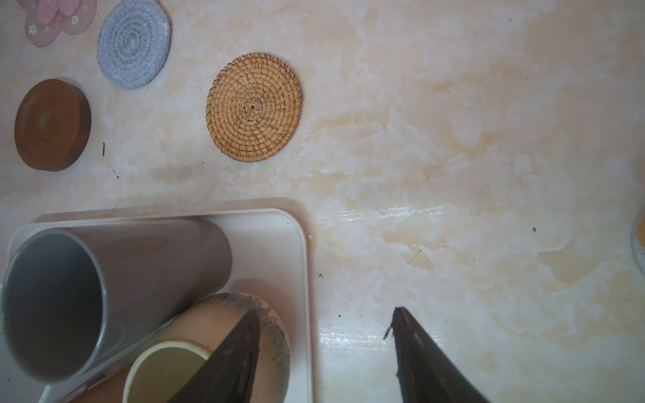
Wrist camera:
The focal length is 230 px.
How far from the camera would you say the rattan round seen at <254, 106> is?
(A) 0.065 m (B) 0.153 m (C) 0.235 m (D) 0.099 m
C
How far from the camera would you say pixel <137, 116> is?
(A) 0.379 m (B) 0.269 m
B
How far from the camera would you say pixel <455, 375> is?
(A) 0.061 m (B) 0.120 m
A
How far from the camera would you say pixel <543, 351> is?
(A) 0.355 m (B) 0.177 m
B
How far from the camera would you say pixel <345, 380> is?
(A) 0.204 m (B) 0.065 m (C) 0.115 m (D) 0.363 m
A
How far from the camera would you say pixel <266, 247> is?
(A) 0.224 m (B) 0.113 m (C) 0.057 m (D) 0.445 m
A
